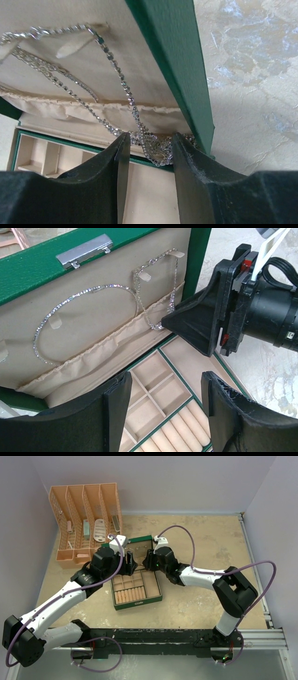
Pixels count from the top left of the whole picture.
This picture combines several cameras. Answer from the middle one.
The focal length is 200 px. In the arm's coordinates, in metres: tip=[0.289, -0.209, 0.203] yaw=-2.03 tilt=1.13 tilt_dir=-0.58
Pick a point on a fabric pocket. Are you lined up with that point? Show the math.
Fabric pocket: pixel (85, 360)
Going straight down, the gripper lands at: (147, 387)
Offset right in the picture ≈ -0.075 m
Offset up in the picture ≈ 0.024 m
Picture right, in the arm's axes = (cos(yaw), sin(yaw)) = (cos(-2.03), sin(-2.03)) = (-0.443, -0.896)
Picture up, in the arm's axes = (-sin(yaw), cos(yaw)) = (0.896, -0.443)
Move = offset right * picture right + offset up * picture up = -0.075 * (-0.443, -0.896) + 0.024 * (0.896, -0.443) = (0.055, 0.057) m
Goal = tip + move = (0.289, -0.209) + (0.055, 0.057) = (0.344, -0.152) m
Length of the move = sqrt(0.055^2 + 0.057^2) = 0.079 m
Lined up (within 0.02 m)? 0.079 >= 0.02, so no
